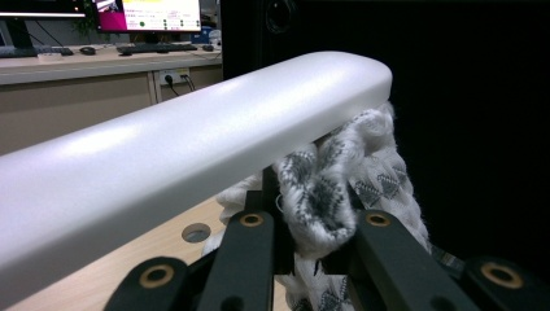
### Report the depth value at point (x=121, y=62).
~1.374 m

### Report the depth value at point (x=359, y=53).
~1.094 m

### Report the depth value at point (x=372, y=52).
~1.056 m

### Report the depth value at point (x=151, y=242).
~0.469 m

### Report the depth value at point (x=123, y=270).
~0.419 m

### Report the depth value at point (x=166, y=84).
~1.560 m

